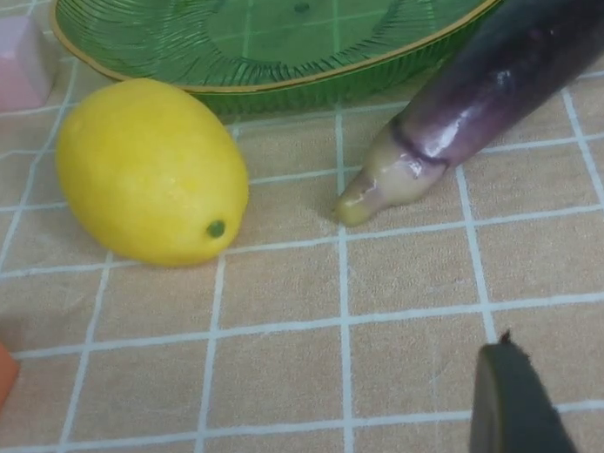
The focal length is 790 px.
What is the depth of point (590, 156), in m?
0.306
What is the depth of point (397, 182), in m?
0.299
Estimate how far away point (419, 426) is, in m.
0.242
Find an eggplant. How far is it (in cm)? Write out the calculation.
Location: (513, 70)
Opposite edges: (451, 59), (512, 127)
Apparent size = √((512 − 451)² + (127 − 59)²) = 91 px
Physical size ≈ 3.6 cm
Depth = focal length × physical size ÷ apparent size = 790 × 3.6 ÷ 91 = 31.3 cm
